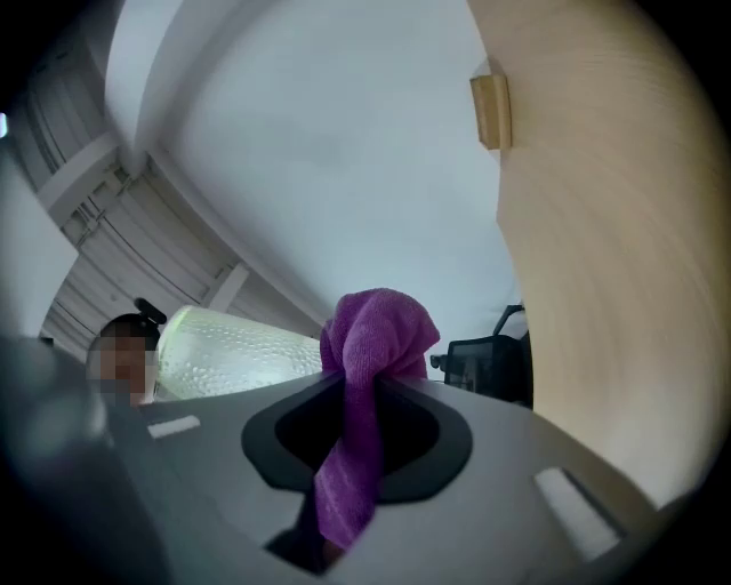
Prompt: Give me the direct distance from point 480,285 to the purple cloth near 368,377. (in millimetres) Answer in JSON.
Response: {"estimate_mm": 1198}

Prompt: Estimate the distance from the camera to the purple cloth near 368,377. (in millimetres) Answer in JSON.
Response: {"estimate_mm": 93}

Prompt: please estimate depth for point 375,339
(in millimetres) Answer in JSON.
Response: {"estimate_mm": 99}

Prompt: Is point 342,208 nearer to the point the photo was taken from than point 480,285? Answer in JSON.
Response: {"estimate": true}

Prompt: Estimate the distance from the camera to point 393,207. (in millimetres) Answer in JSON.
Response: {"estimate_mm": 764}

